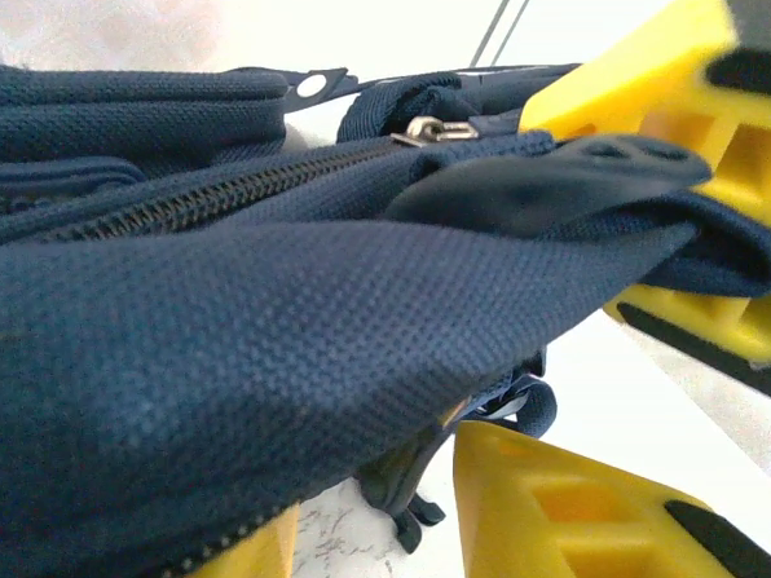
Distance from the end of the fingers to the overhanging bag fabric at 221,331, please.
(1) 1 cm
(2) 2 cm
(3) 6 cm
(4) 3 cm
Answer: (3)
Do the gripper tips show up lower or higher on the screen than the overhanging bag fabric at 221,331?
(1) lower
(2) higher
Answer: (1)
